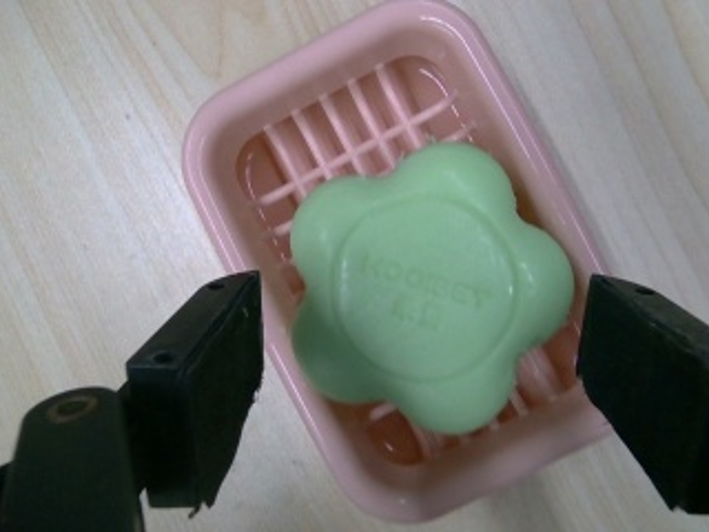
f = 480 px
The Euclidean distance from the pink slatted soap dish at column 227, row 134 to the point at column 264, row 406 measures 8.7 cm.
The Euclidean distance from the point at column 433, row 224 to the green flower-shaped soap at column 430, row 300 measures 1.6 cm.
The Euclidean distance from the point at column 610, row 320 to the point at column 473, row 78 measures 6.8 cm.
